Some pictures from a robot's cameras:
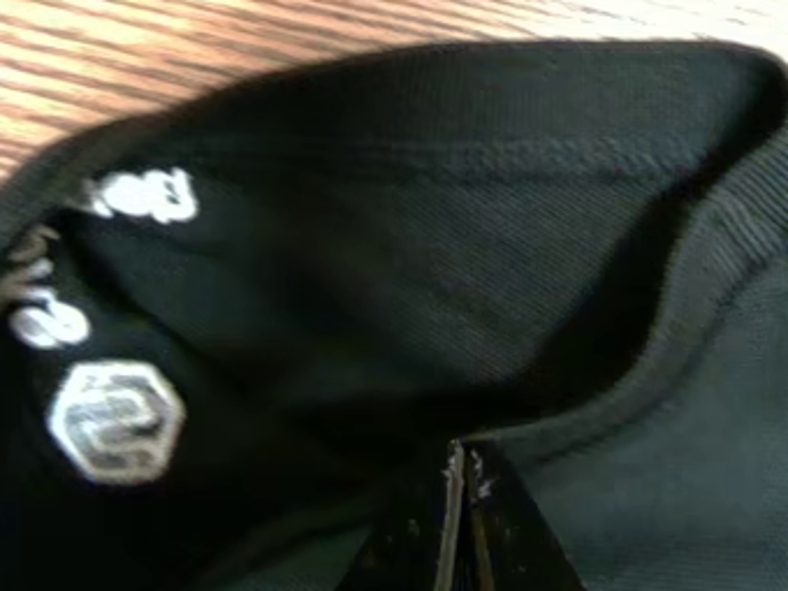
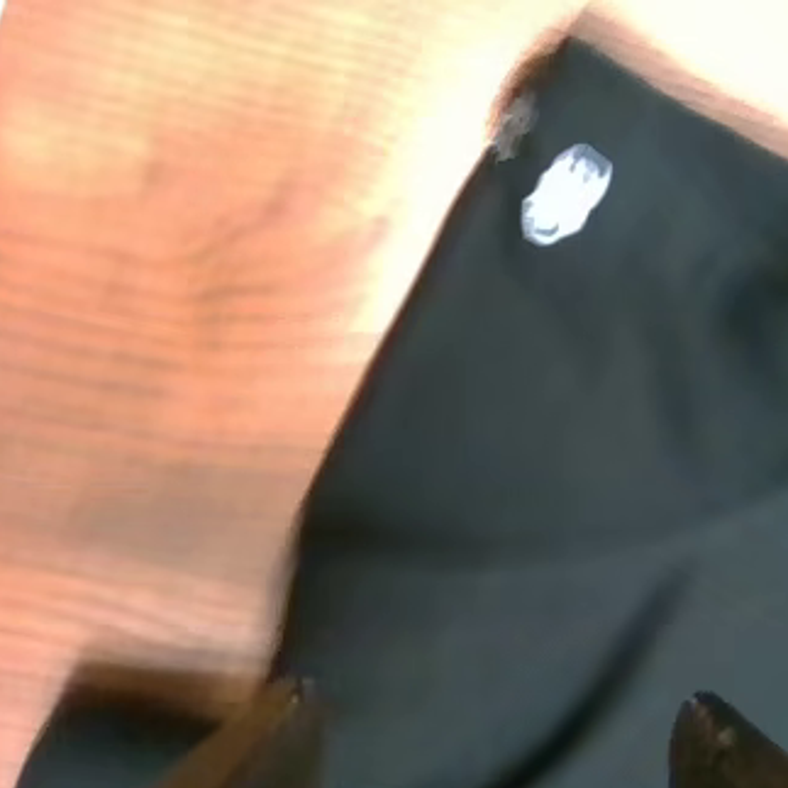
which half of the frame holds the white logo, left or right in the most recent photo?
right
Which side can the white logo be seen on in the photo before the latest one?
left
